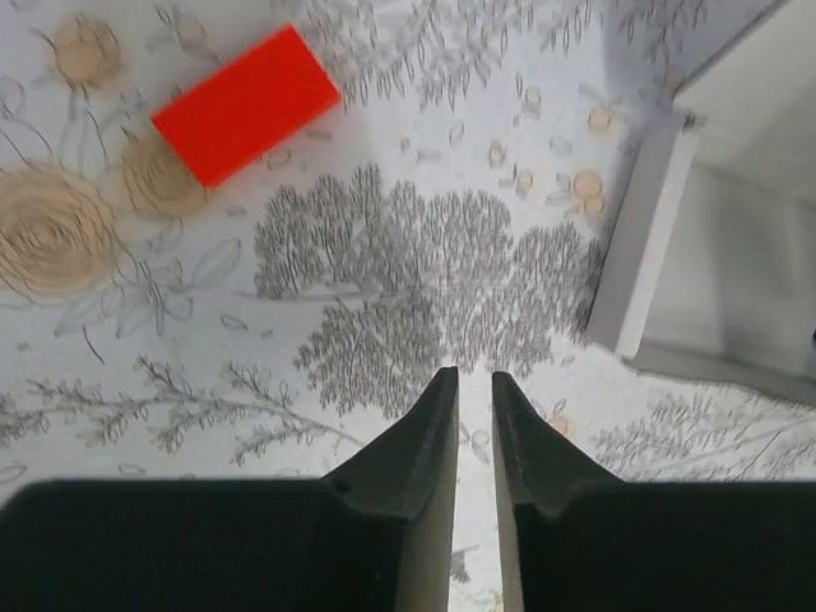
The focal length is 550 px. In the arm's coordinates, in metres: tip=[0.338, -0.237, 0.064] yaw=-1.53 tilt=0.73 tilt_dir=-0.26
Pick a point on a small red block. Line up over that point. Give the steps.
Small red block: at (267, 94)
Where the gripper would land: (440, 334)
Error right in the image ≈ -0.055 m
Error up in the image ≈ 0.079 m
Image right, in the arm's axes = (cos(yaw), sin(yaw)) = (cos(-1.53), sin(-1.53)) = (0.041, -0.999)
Image up, in the arm's axes = (-sin(yaw), cos(yaw)) = (0.999, 0.041)
Move = error right · image right + error up · image up = -0.055 · (0.041, -0.999) + 0.079 · (0.999, 0.041) = (0.077, 0.058) m
New position = tip + move = (0.338, -0.237) + (0.077, 0.058) = (0.415, -0.179) m
Length of the move = √(0.077² + 0.058²) = 0.096 m
Already lined up (within 0.02 m)? 0.096 ≥ 0.02, so no
